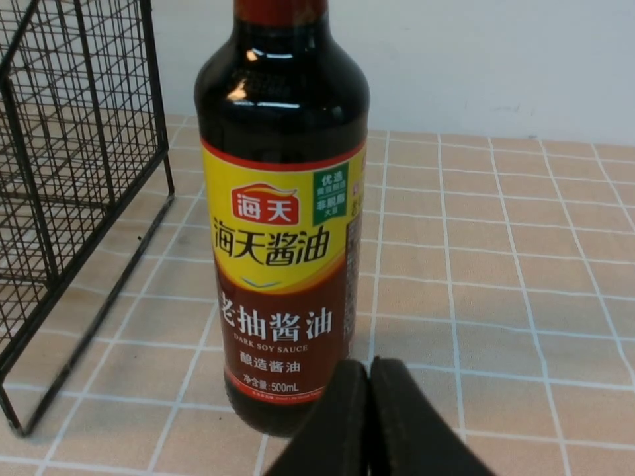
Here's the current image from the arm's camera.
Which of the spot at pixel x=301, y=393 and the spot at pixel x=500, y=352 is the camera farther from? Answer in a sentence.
As for the spot at pixel x=301, y=393 and the spot at pixel x=500, y=352, the farther away is the spot at pixel x=500, y=352.

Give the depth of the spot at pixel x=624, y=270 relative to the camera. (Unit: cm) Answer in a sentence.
Along the camera's viewing axis, the spot at pixel x=624, y=270 is 41.1 cm out.

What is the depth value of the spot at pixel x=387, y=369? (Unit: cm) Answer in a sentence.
The spot at pixel x=387, y=369 is at a depth of 10.8 cm.

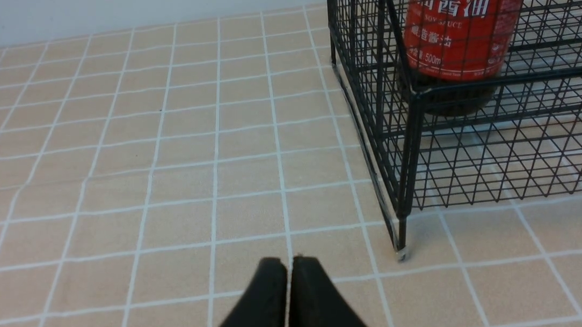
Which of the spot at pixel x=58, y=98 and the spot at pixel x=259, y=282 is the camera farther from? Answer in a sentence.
As for the spot at pixel x=58, y=98 and the spot at pixel x=259, y=282, the farther away is the spot at pixel x=58, y=98.

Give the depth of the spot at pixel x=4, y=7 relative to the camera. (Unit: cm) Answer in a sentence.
Along the camera's viewing axis, the spot at pixel x=4, y=7 is 53.7 cm out.

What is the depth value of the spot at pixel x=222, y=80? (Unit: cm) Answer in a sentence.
The spot at pixel x=222, y=80 is at a depth of 46.4 cm.

